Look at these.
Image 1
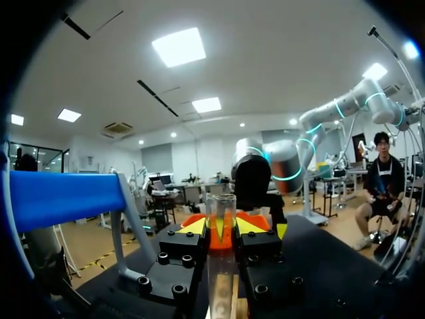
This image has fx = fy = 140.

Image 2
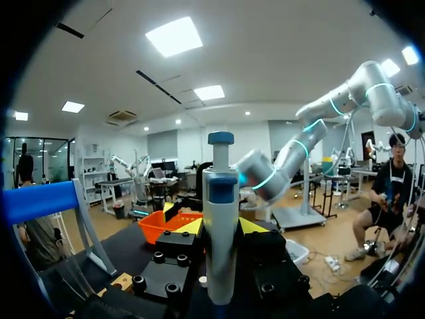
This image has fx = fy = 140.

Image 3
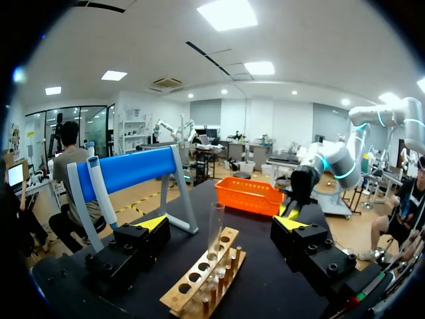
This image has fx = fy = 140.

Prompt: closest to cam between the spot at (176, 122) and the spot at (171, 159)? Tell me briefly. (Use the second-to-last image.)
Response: The spot at (176, 122) is the nearer one.

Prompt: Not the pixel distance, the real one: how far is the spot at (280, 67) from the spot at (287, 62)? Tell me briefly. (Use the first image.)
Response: About 0.18 metres, straight-line.

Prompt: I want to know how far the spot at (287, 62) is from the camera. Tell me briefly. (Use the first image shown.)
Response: 1.62 metres or so.

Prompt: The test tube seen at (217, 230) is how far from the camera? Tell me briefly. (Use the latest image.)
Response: The camera is 0.21 metres from the test tube seen at (217, 230).

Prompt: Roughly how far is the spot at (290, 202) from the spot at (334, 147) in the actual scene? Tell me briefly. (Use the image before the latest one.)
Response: Straight line: 3.78 metres.

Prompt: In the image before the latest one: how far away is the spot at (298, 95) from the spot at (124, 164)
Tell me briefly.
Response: Straight line: 4.35 metres.

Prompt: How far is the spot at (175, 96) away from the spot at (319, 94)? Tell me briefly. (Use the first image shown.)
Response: 3.35 metres or so.

